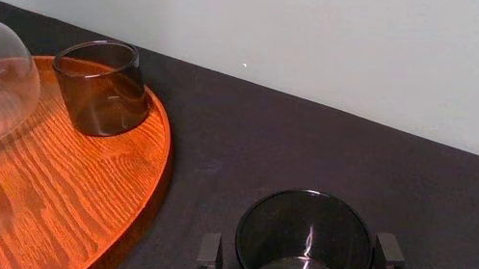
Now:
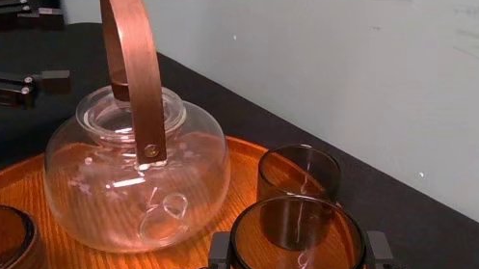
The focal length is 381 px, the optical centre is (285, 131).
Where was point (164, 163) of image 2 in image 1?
out of view
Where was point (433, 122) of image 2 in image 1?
[238, 11]
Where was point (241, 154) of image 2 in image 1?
hidden
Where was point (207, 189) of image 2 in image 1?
[0, 89]
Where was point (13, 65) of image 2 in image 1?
out of view
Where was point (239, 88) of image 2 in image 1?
[76, 18]
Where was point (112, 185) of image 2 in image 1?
out of view
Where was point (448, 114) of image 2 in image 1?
out of view
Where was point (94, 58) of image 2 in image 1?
out of view
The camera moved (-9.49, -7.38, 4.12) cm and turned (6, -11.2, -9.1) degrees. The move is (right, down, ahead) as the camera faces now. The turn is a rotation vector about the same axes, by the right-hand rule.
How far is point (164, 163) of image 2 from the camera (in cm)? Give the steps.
In image 1: out of view, so can't triangulate
Depth ≈ 26.1 cm
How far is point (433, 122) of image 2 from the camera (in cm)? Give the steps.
In image 1: (238, 11)
Lens distortion: small
Without the rotation = (238, 11) rotated by (-6, 11.2, 9.1) degrees = (329, 54)
Parallax in x = 329 − 433 = -104 px
Pixels from centre = 329 − 285 = 44 px
Depth = (focal length × move right − pixels from centre × move ahead) / parallax = (381 × (-9.49) − 44 × 4.12) / (-104) = (-3615.69 − 181.28) / (-104) = -3796.97 / (-104) = 36.5 cm
